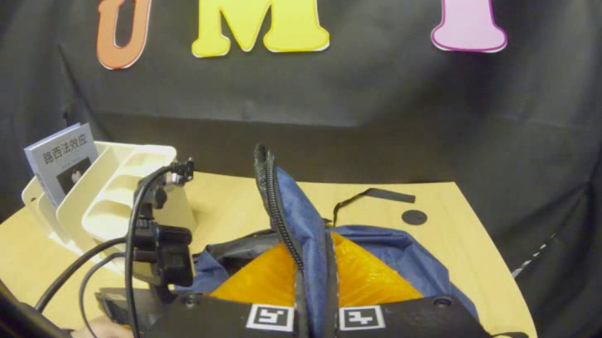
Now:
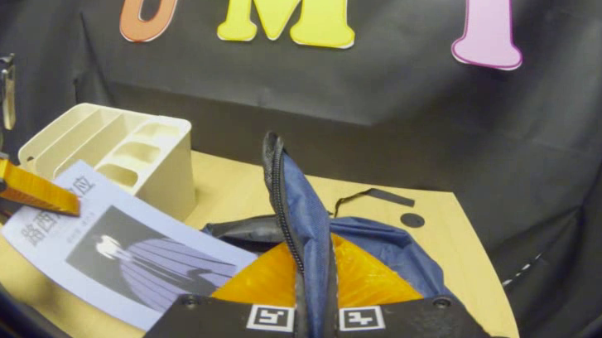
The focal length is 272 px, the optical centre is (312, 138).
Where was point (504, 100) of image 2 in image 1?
[494, 82]
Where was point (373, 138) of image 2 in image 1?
[365, 138]
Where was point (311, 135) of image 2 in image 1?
[302, 142]
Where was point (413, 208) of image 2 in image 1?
[414, 204]
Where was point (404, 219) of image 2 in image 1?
[405, 217]
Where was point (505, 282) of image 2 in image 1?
[523, 264]
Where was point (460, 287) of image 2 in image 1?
[467, 281]
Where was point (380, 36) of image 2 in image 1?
[355, 33]
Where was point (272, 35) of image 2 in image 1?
[246, 46]
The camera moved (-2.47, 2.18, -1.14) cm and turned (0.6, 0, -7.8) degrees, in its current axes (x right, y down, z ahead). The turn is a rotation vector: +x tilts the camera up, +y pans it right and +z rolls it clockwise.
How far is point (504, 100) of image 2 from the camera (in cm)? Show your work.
In image 1: (494, 82)
Lens distortion: too large to triangulate
Estimated depth ≈ 48.9 cm
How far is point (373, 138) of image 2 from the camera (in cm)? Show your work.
In image 1: (365, 138)
Lens distortion: small
With the camera's turn undone = (365, 138) rotated by (-0.6, 0, 7.8) degrees = (364, 148)
Disparity in y = 148 − 138 = 10 px
Pixels from centre = 148 − 138 = 10 px
Depth = (focal length × move down − pixels from centre × move ahead) ÷ disparity = (272 × 2.18 − 10 × (-1.14)) ÷ 10 = (592.96 − (-11.4)) ÷ 10 = 604.36 ÷ 10 = 60.4 cm
